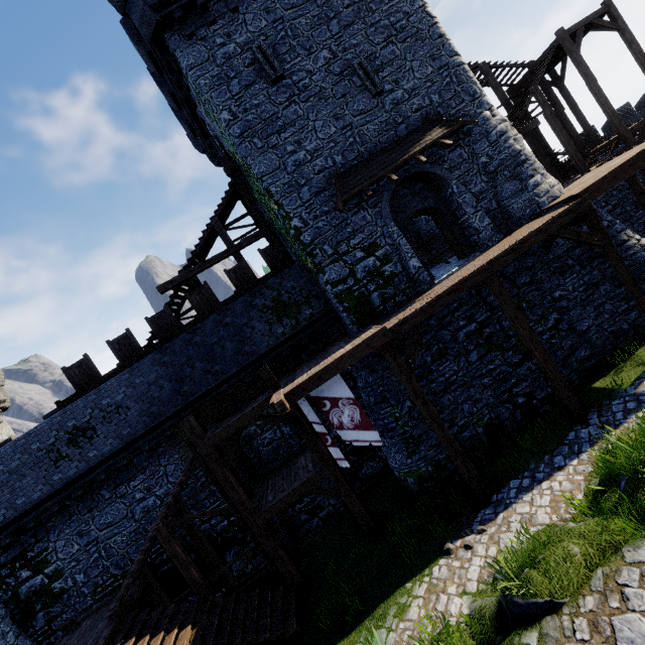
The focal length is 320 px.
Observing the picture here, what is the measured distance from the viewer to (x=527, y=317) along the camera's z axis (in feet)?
40.7

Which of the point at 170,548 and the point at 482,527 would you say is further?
the point at 170,548

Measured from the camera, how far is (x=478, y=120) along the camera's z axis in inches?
514

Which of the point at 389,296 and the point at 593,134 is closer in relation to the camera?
the point at 389,296

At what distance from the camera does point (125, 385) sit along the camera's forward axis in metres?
13.4

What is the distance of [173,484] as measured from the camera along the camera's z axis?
543 inches

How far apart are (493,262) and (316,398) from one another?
6.90 metres

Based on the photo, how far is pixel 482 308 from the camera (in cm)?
1239

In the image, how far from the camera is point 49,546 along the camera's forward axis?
13.0 meters

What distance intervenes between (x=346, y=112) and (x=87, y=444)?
1689cm

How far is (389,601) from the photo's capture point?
27.9 feet

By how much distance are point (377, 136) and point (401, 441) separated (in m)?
11.7

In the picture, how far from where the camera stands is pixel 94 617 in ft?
36.9

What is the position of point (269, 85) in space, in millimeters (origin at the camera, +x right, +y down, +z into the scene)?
(-2071, -9291, 12625)

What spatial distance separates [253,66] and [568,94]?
19.9 metres

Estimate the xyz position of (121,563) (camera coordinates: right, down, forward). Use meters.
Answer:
(-8.31, 9.98, 13.34)

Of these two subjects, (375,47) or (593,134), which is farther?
(593,134)

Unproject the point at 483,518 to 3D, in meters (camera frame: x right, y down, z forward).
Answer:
(4.54, 5.53, 9.10)

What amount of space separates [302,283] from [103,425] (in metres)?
10.1

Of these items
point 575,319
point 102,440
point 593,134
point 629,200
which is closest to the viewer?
point 575,319

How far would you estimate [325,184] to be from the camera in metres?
12.7

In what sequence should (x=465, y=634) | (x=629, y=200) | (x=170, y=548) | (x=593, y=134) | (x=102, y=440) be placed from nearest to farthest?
(x=465, y=634) → (x=170, y=548) → (x=102, y=440) → (x=629, y=200) → (x=593, y=134)

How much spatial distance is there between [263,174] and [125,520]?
15.3 metres
